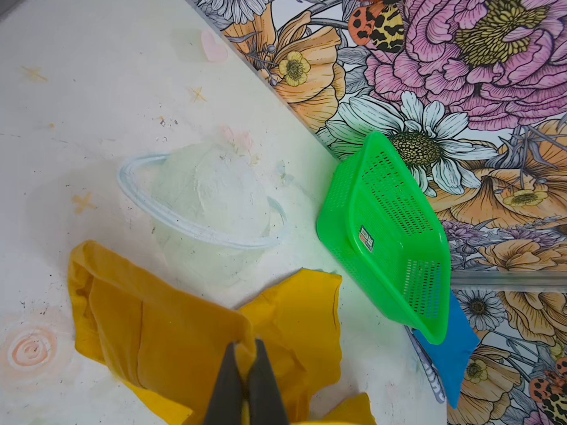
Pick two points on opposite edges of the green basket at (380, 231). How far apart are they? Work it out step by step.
Actual size ≈ 38.3 cm
Edge pixels: (339, 165), (446, 332)
Size in the image = √((446 - 339)² + (332 - 165)²) = 198 px
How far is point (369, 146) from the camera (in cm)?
51.0
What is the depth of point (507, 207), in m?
0.61
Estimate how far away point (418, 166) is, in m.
0.60
